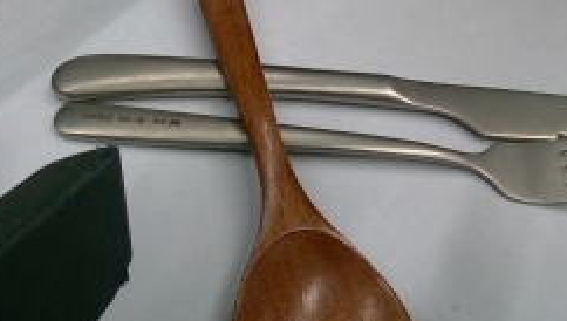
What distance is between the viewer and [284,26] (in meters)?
0.19

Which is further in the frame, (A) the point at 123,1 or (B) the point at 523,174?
(A) the point at 123,1

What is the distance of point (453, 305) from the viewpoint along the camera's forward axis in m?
0.13

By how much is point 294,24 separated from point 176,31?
0.141 ft

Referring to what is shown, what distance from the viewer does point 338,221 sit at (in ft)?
0.47

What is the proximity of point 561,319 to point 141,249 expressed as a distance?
0.11 metres

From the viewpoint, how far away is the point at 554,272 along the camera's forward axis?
0.14 m

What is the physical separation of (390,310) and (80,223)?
7.4cm

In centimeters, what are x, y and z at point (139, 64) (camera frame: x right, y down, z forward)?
(-4.6, -3.1, 16.9)

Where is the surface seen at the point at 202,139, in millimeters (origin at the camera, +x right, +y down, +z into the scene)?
(-24, -6, 155)

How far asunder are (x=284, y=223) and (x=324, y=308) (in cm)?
2.4

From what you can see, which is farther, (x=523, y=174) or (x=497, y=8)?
(x=497, y=8)

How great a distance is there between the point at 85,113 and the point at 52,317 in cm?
10.1

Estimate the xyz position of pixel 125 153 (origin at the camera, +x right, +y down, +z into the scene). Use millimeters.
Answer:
(-46, -2, 155)

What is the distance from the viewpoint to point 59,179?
74 millimetres

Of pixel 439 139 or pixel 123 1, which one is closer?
pixel 439 139

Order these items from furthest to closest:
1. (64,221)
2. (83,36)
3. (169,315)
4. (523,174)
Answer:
(83,36)
(523,174)
(169,315)
(64,221)

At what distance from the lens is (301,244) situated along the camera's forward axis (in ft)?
0.41

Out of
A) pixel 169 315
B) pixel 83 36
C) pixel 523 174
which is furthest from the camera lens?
pixel 83 36

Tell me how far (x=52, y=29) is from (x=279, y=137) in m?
0.10

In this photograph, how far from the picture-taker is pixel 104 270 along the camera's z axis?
3.15 inches

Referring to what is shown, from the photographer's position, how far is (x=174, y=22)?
0.19 metres

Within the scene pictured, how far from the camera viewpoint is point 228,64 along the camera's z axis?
0.16 metres
